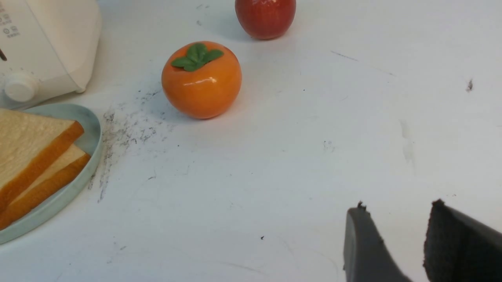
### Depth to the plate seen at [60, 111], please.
42.2 centimetres

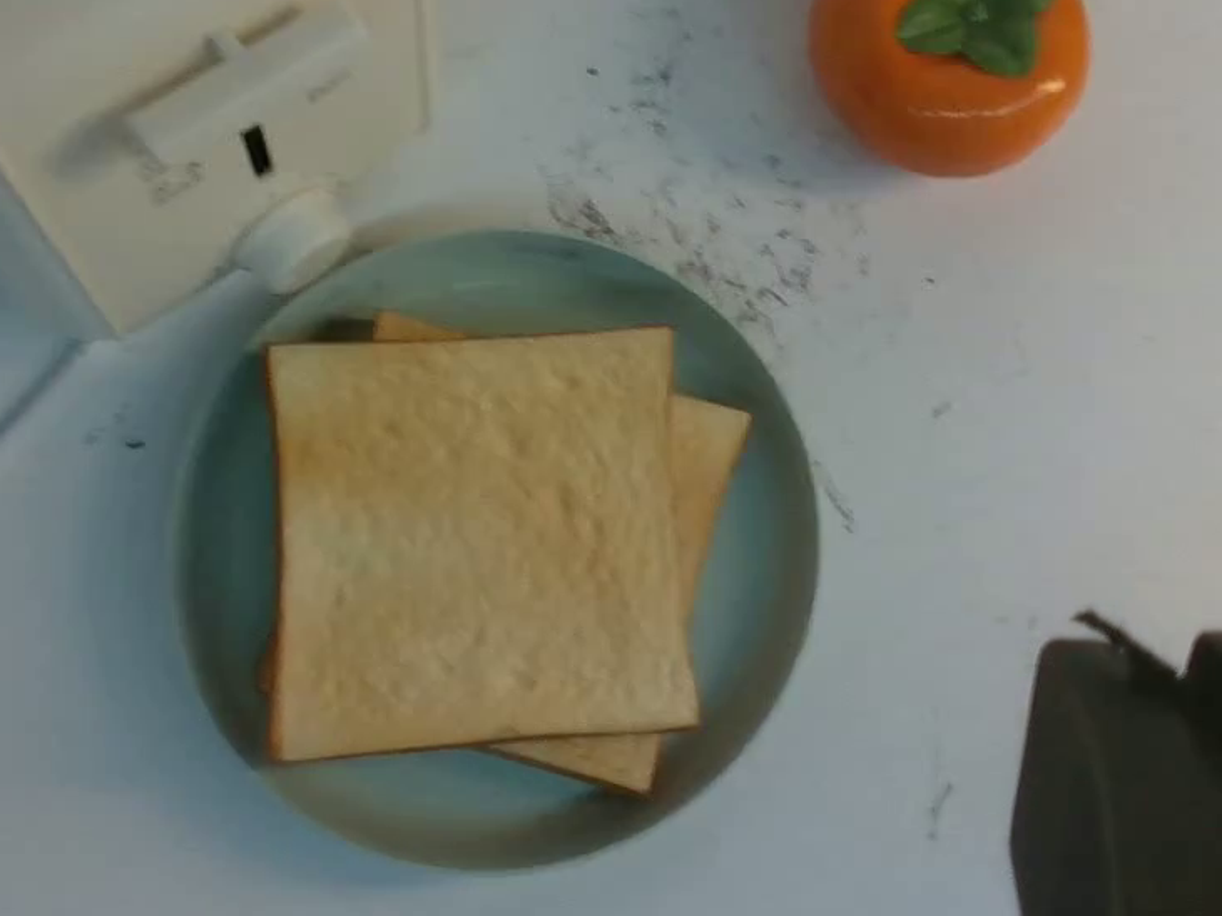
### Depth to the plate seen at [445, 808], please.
40.1 centimetres

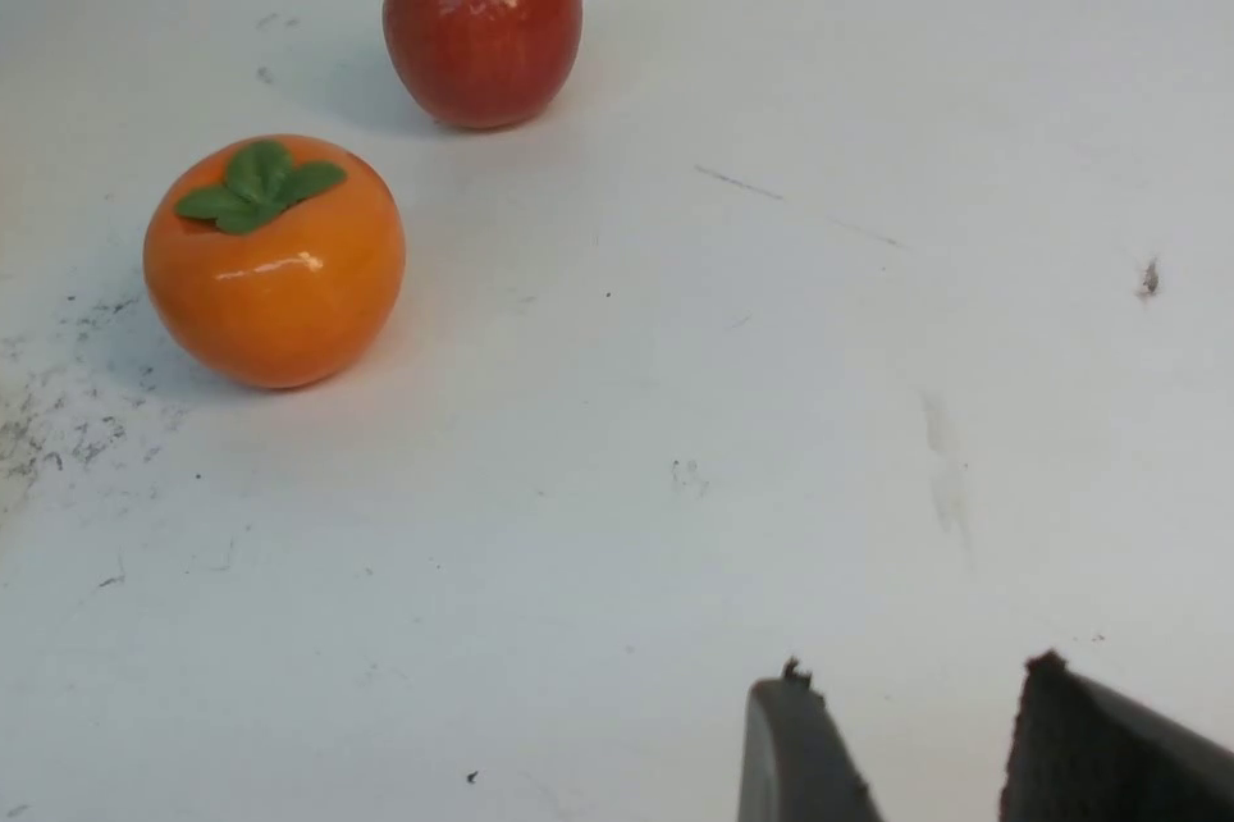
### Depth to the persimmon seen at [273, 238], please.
35.1 centimetres

